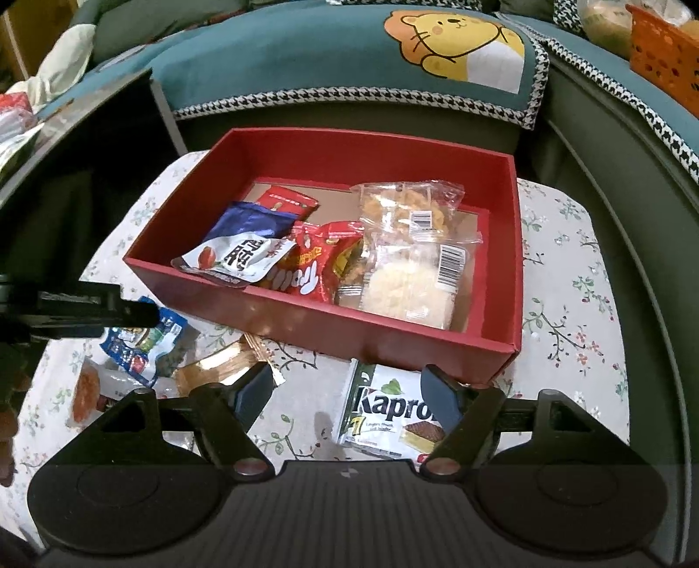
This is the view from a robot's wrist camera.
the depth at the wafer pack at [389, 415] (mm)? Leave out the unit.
189
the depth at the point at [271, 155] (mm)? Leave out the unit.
314
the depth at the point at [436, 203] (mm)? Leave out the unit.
254
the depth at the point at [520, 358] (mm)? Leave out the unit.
213
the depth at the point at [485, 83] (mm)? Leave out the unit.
404
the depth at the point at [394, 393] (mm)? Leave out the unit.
196
